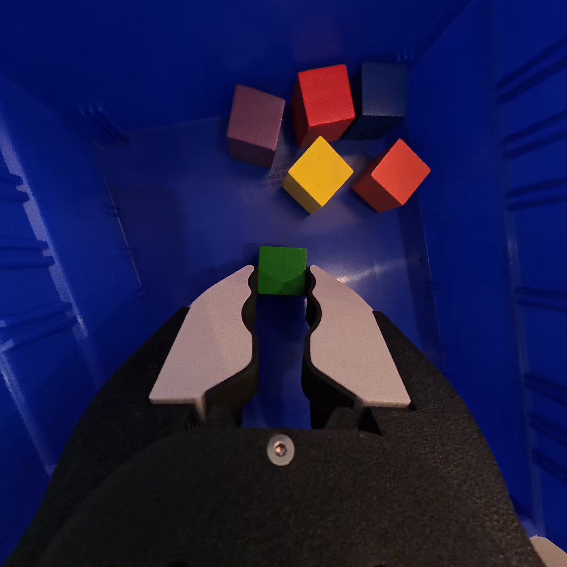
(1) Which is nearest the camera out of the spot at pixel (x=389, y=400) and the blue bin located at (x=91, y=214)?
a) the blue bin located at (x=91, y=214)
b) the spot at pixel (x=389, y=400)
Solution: b) the spot at pixel (x=389, y=400)
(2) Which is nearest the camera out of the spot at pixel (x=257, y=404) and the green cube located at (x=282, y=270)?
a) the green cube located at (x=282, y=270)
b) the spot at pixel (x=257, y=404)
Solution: a) the green cube located at (x=282, y=270)
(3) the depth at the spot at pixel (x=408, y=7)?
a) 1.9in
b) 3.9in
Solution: b) 3.9in
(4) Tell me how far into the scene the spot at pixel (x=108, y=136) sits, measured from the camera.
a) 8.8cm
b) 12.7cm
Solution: b) 12.7cm
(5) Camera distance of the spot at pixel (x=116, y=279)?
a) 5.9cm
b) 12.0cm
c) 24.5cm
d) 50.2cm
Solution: b) 12.0cm
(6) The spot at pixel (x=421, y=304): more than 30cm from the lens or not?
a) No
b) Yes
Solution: a) No
